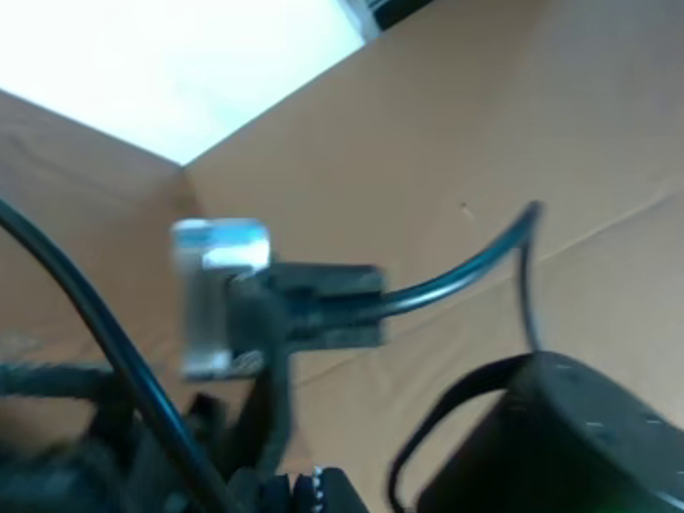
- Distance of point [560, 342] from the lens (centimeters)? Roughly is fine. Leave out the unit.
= 84
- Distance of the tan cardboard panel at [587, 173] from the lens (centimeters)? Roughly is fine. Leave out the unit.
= 86
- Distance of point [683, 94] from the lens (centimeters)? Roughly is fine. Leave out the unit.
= 84
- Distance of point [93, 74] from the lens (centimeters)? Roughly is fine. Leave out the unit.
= 72
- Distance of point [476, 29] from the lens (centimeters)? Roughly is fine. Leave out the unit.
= 93
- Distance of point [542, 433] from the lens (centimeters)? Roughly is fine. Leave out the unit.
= 14
